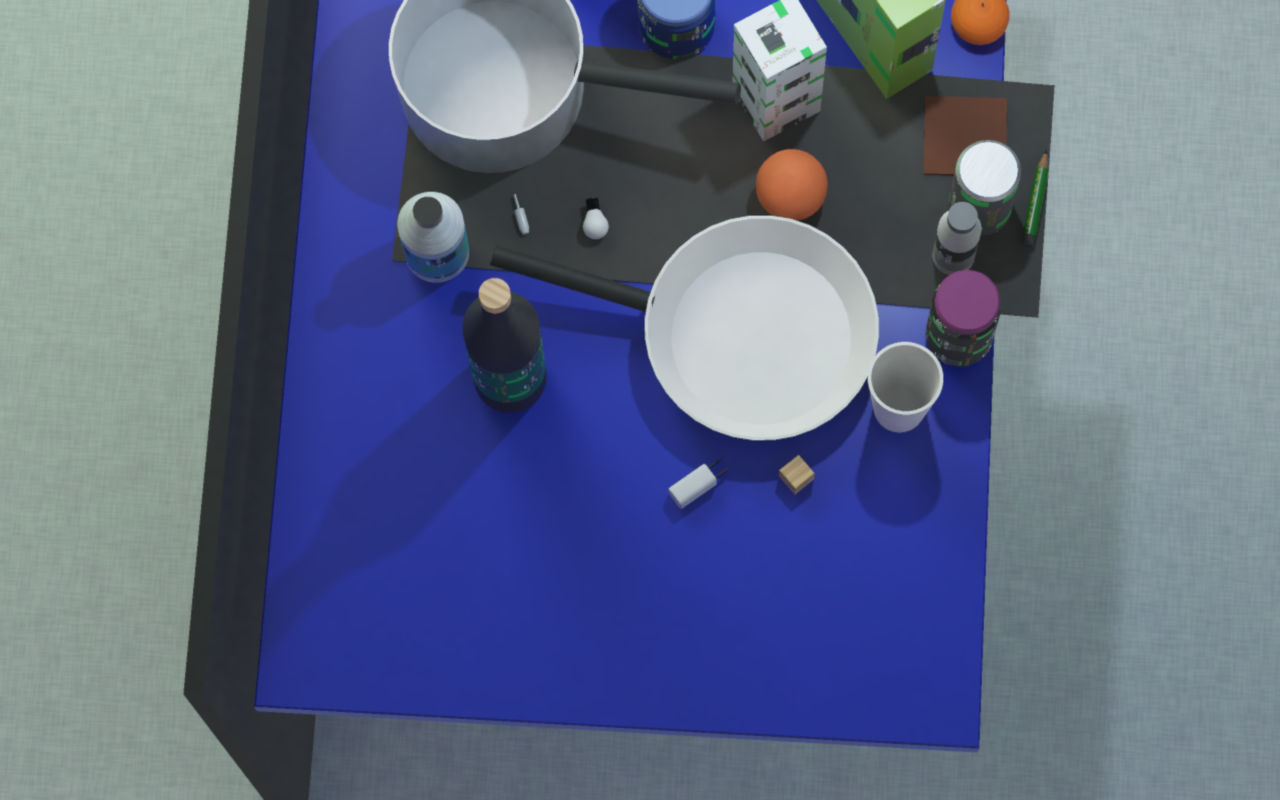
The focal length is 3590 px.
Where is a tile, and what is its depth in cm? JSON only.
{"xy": [959, 128], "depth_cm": 377.5}
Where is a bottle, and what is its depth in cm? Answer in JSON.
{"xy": [433, 237], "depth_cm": 363.7}
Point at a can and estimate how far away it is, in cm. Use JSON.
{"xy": [987, 182], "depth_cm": 363.5}
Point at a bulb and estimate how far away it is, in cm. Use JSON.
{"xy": [594, 220], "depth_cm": 373.1}
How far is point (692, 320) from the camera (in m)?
3.724
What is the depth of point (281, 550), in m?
3.674
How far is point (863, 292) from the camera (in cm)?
369.5
